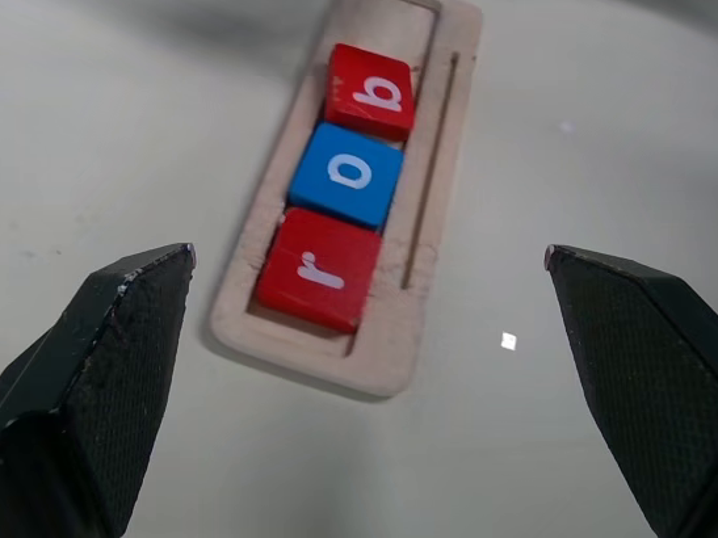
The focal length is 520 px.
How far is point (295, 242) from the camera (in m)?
0.153
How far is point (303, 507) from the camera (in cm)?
12.7
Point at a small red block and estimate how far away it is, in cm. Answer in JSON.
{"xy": [316, 274], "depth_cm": 15.0}
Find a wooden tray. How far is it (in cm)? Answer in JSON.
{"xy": [383, 16], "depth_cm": 21.3}
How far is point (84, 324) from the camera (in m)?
0.067
